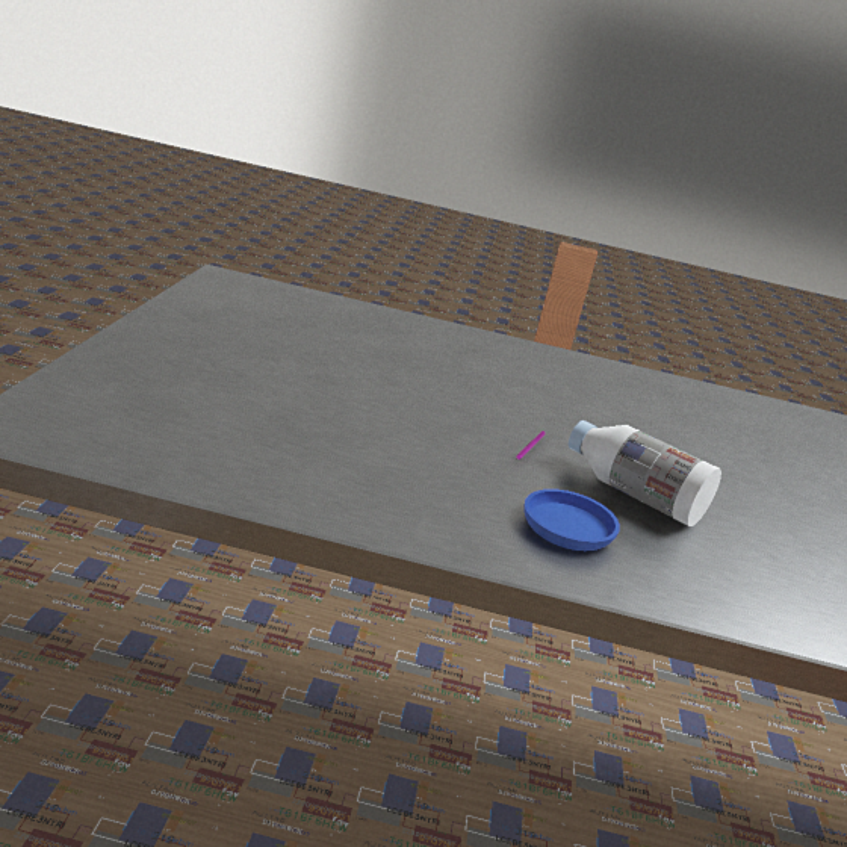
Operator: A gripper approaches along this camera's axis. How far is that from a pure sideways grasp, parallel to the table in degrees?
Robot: 25°
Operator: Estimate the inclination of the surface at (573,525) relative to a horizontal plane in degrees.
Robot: 0°
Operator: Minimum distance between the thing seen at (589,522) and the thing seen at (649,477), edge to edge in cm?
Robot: 4.4 centimeters
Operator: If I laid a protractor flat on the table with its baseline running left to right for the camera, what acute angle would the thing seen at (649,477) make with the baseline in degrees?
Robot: 40°
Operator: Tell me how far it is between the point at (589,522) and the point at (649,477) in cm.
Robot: 7.4 centimeters
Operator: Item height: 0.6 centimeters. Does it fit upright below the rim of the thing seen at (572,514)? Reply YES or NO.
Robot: YES
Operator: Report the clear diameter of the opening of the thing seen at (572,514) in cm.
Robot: 7.4 centimeters
